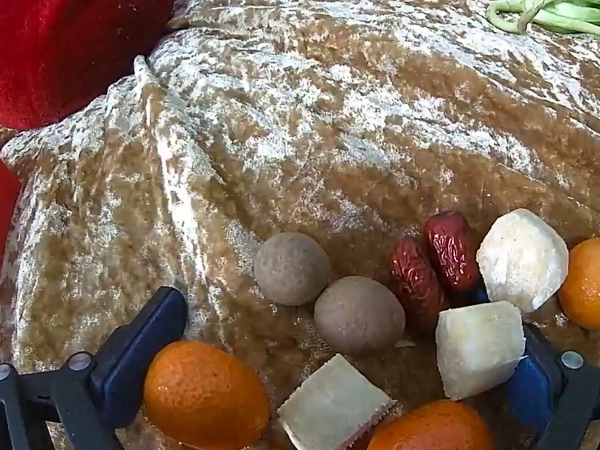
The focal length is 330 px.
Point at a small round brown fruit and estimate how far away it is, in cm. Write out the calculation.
Position in the image: (292, 267)
Edges: (271, 238), (312, 300)
Size in the image = √((312 − 271)² + (300 − 238)²) = 74 px
Physical size ≈ 2.2 cm
Distance = focal length × physical size / size in the image = 330 × 2.2 / 74 = 9.8 cm
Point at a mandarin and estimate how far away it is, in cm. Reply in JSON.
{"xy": [205, 399], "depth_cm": 6.3}
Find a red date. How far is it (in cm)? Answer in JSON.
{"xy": [451, 243], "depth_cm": 9.8}
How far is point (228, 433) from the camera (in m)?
0.063
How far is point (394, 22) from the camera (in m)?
0.174
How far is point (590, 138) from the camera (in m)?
0.108
